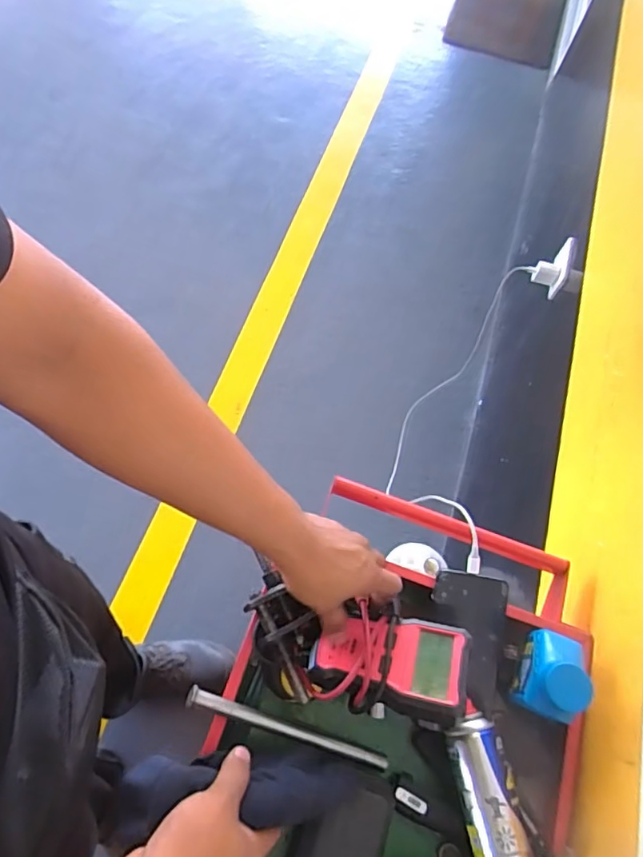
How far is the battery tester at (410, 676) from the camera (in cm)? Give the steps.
Edges: (309, 654), (466, 685)
Physical size ≈ 15.2 cm
Size in pixels = sqrt((466 - 309)^2 + (685 - 654)^2) = 160 px
Focal length ≈ 550 px
Distance from the camera = focal length * physical size / size in pixels = 550 * 15.2 / 160 = 52.2 cm
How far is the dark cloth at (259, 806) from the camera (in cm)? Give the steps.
Edges: (103, 826), (355, 780)
Physical size ≈ 21.9 cm
Size in pixels = sqrt((355 - 103)^2 + (826 - 780)^2) = 256 px
Distance from the camera = focal length * physical size / size in pixels = 550 * 21.9 / 256 = 47.1 cm
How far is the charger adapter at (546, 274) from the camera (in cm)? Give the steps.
Edges: (532, 270), (557, 278)
Physical size ≈ 5.5 cm
Size in pixels = sqrt((557 - 532)^2 + (278 - 270)^2) = 26 px
Distance from the camera = focal length * physical size / size in pixels = 550 * 5.5 / 26 = 116.3 cm
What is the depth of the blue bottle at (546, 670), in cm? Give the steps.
Edges: (569, 638), (543, 718)
Physical size ≈ 8.1 cm
Size in pixels = sqrt((569 - 543)^2 + (718 - 638)^2) = 84 px
Distance from the camera = focal length * physical size / size in pixels = 550 * 8.1 / 84 = 53.0 cm
